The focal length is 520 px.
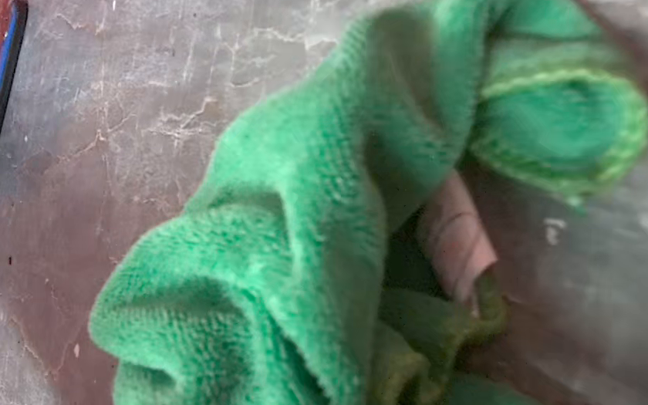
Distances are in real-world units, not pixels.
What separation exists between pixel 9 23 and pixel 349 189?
0.46 m

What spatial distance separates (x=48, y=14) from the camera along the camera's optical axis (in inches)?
15.74

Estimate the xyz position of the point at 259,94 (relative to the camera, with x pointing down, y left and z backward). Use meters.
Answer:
(-0.036, 0.024, -0.197)

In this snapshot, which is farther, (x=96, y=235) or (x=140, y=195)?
(x=96, y=235)

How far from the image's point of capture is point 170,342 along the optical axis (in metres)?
0.09

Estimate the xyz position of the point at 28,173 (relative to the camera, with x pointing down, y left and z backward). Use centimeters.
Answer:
(-1.7, 20.8, -37.3)

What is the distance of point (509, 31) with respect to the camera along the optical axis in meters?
0.11

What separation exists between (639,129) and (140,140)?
219 mm

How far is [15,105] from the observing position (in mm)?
427

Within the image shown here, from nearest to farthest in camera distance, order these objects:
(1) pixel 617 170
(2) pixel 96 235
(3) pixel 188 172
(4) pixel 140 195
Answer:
(1) pixel 617 170 → (3) pixel 188 172 → (4) pixel 140 195 → (2) pixel 96 235

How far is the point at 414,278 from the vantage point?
122 millimetres

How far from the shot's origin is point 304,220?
0.09 meters

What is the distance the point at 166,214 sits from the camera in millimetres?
227

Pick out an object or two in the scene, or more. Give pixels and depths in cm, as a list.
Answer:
- cloth (282, 332): 8.7 cm

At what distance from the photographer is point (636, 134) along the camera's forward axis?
0.10 meters

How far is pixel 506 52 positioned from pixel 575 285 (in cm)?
4.7

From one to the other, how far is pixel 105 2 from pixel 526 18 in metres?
0.28

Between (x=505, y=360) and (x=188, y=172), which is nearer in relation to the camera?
(x=505, y=360)
